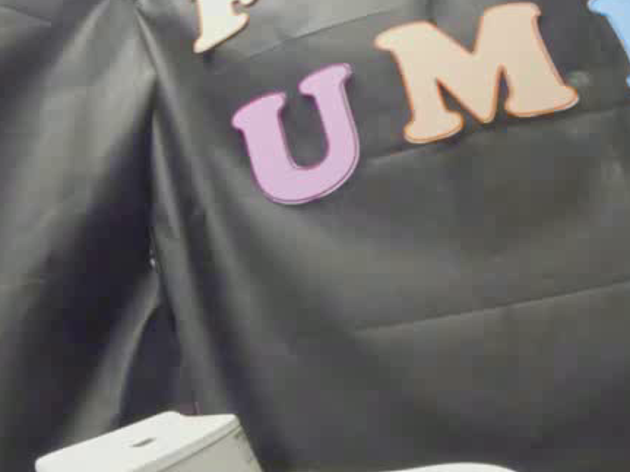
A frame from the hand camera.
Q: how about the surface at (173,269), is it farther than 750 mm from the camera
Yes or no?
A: yes
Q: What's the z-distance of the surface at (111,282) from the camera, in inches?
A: 35 in
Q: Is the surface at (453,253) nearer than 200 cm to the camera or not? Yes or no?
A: yes
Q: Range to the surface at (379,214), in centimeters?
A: 88 cm
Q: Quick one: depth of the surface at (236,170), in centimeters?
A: 107 cm
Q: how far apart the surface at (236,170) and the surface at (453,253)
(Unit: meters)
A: 0.55 m
